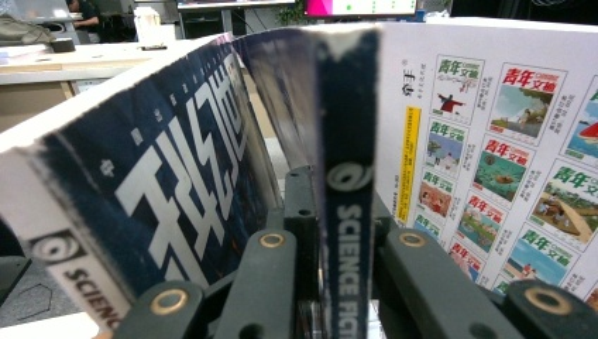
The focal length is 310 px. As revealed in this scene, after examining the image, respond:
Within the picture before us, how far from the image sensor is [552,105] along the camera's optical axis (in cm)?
12.9

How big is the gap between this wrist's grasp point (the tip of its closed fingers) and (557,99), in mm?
106

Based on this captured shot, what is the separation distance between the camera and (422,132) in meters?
0.19

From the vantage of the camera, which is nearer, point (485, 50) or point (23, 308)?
point (485, 50)

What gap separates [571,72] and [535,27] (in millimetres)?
24

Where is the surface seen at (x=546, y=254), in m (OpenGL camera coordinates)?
(0.120, -0.041, -0.145)

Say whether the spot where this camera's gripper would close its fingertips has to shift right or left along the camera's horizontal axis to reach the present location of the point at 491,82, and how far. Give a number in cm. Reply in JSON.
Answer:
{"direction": "right", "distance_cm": 8.3}

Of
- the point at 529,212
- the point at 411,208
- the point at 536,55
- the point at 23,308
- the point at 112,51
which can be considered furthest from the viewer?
the point at 112,51

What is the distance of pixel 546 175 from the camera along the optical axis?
13.9 cm

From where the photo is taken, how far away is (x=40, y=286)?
45.09 inches

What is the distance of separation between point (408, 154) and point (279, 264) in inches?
6.62

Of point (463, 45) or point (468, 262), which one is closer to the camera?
point (463, 45)

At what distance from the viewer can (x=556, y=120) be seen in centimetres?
13.0

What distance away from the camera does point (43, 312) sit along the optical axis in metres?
1.05

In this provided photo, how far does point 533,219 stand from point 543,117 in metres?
0.05

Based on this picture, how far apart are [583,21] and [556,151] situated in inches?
44.93

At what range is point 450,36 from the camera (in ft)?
0.50

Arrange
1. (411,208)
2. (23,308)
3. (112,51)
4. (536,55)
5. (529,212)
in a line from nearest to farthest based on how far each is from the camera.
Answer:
(536,55) < (529,212) < (411,208) < (23,308) < (112,51)

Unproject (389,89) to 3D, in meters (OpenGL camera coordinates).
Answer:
(0.060, 0.051, -0.196)

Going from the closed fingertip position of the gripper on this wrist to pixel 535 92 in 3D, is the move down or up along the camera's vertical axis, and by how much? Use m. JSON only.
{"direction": "up", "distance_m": 0.041}

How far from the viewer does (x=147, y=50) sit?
1.34 metres

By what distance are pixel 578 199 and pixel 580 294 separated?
43mm

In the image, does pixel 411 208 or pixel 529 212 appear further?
pixel 411 208

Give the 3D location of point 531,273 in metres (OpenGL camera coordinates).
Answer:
(0.118, -0.052, -0.153)

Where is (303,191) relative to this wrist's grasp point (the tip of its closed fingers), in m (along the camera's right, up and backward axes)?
(-0.009, 0.000, 0.022)

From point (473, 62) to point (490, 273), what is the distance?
0.388 feet

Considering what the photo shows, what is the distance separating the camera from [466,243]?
0.613ft
